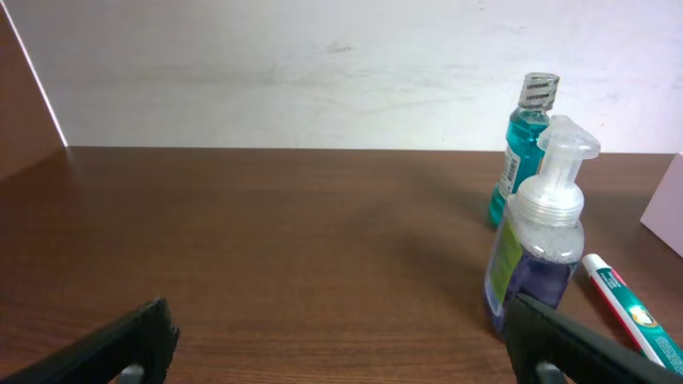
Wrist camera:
With two side-by-side cameras at this spot, which would have the bigger pixel offset between views: the pump bottle at [538, 230] or the mouthwash?
[A] the mouthwash [B] the pump bottle
Answer:
[B]
Cropping away the upper part of the picture bit by bit, which of the toothpaste or the mouthwash is the last to remain?
[A] the toothpaste [B] the mouthwash
Answer:
[A]
If I drag the toothpaste straight away from the mouthwash, which way does it move in the image, right or left?
[A] right [B] left
Answer:
[A]
After rotating this photo by 180 degrees, is the toothpaste to the left or right of the mouthwash?
[A] right [B] left
Answer:
[B]
If paint floods the photo upward from the bottom, does the toothpaste stay clear of it longer than the pump bottle at [538, 230]?
[A] yes [B] no
Answer:
[B]
To separate the pump bottle at [538, 230] from the gripper, is it good advice to move the pump bottle at [538, 230] toward the camera image's left?
[A] yes [B] no
Answer:
[B]
